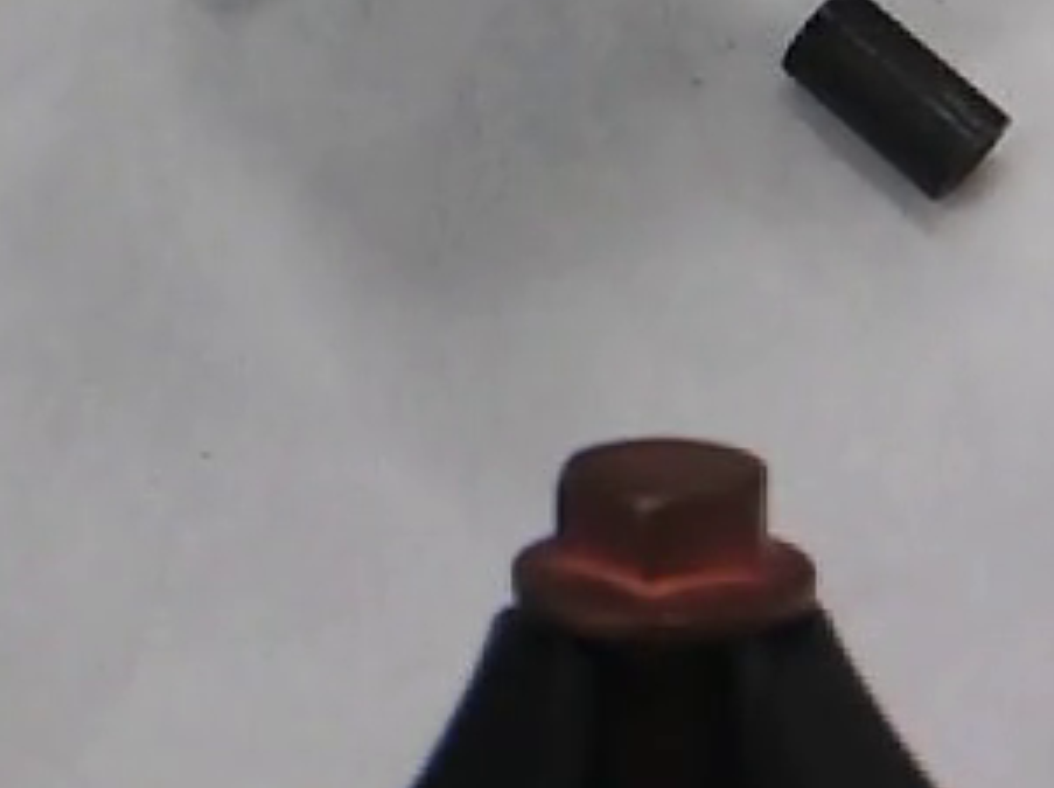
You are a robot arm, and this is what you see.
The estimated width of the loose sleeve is 1.7 centimetres.
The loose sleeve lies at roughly 26.4 centimetres from the camera.
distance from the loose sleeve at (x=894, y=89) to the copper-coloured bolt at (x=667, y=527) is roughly 16.9 centimetres
